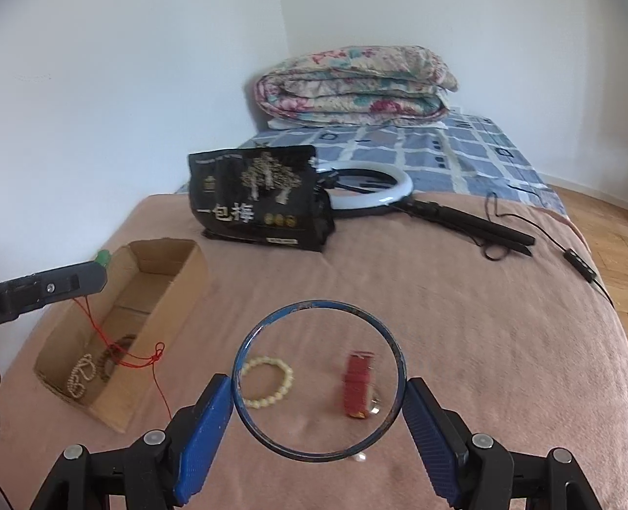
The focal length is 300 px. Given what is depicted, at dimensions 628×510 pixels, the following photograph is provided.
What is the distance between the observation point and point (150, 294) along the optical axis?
0.404m

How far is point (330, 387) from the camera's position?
0.261 m

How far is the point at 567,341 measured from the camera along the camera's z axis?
0.248 metres

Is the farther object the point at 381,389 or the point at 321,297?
the point at 321,297

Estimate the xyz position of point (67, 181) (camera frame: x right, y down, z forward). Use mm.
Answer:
(-524, -184, 473)

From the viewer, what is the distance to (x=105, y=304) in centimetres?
38.2

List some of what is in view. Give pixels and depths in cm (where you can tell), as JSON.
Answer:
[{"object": "small pearl", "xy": [360, 457]}, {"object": "dark blue bangle", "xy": [259, 429]}, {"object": "red watch", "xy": [359, 384], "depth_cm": 21.0}, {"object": "cardboard box", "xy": [166, 302], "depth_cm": 30.9}, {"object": "ring light", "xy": [374, 185]}, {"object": "cream bead bracelet", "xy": [265, 383]}]

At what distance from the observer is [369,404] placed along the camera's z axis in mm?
220

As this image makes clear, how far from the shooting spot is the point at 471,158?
0.746 m

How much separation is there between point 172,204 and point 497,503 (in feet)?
2.425

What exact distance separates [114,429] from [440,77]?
119.7cm

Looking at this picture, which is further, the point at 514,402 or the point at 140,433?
the point at 140,433

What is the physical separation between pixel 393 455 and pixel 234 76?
1.222 meters

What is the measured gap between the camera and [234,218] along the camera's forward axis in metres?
0.462

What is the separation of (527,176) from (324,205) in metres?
0.618

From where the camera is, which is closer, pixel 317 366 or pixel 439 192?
pixel 317 366

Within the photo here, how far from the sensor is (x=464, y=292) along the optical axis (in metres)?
0.337

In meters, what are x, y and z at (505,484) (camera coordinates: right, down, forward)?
(0.048, 0.053, 0.046)
